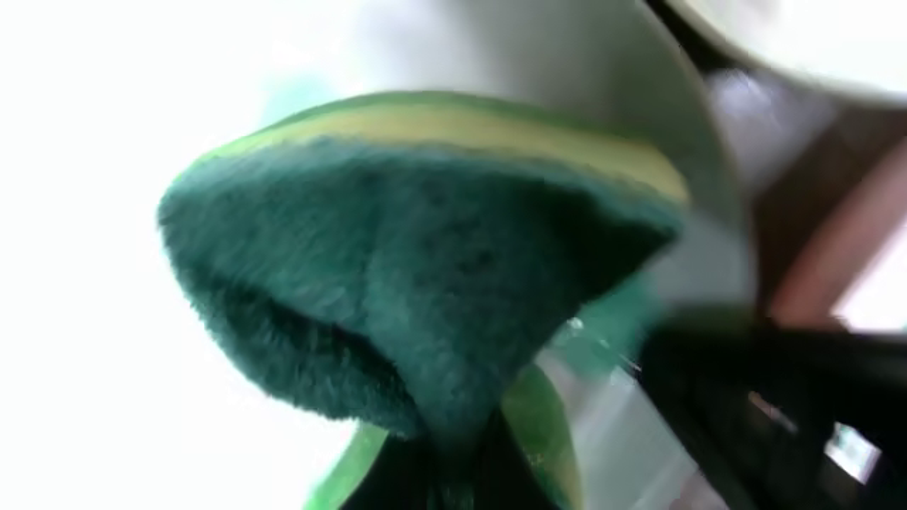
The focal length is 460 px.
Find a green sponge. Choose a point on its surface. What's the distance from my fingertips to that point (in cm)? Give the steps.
Where the fingertips would meet: at (449, 419), depth: about 9.5 cm
Green sponge: at (404, 228), depth: about 6.9 cm
Forward = object depth - fingertip depth = 6.9 - 9.5 = -2.6 cm
Right of the fingertips: about -0.7 cm
Down from the fingertips: about -3.8 cm
Distance = sqrt(forward^2 + right^2 + down^2) = sqrt((-2.6)^2 + (-0.7)^2 + (-3.8)^2) = 4.7 cm
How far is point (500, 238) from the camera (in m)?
0.070
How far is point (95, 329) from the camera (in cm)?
9.3
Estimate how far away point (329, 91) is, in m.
0.076
